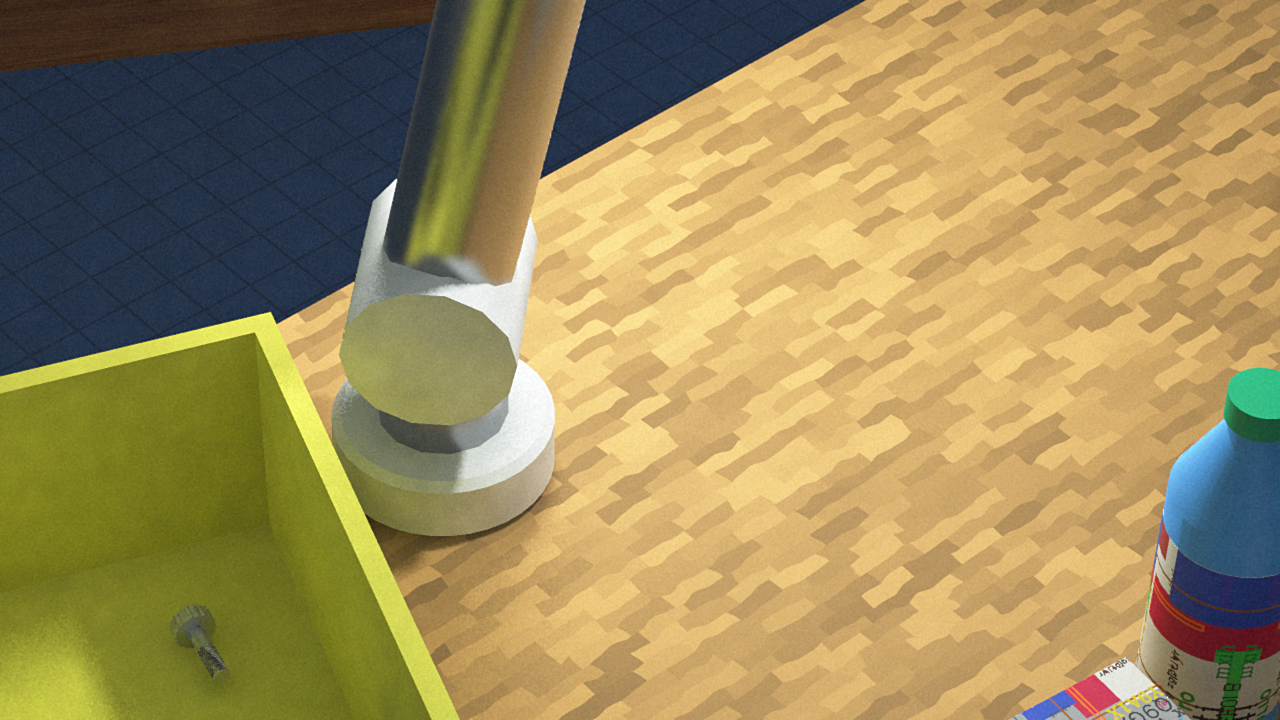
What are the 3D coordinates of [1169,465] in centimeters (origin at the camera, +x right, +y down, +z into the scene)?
(24.6, 4.9, 159.0)

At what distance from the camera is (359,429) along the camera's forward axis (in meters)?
1.546

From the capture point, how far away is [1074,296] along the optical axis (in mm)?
1675

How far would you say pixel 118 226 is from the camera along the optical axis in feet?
10.088

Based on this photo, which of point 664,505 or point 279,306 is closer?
point 664,505

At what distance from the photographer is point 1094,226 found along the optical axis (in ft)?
5.626

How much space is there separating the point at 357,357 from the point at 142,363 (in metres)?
0.094

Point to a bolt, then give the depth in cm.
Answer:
(198, 635), 147.6 cm

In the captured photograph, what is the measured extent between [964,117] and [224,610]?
1.653 ft

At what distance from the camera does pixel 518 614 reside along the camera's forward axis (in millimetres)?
1512

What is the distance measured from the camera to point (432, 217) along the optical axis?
1.444 m

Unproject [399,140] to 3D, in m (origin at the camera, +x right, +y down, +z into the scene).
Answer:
(-0.223, -0.204, 3.173)

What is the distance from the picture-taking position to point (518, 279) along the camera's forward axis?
1.496m

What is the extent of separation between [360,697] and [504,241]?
0.203 meters

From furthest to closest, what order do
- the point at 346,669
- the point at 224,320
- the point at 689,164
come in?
1. the point at 224,320
2. the point at 689,164
3. the point at 346,669

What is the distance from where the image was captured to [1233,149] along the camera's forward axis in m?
1.762

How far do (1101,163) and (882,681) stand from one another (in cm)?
38.1

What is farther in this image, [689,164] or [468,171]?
[689,164]
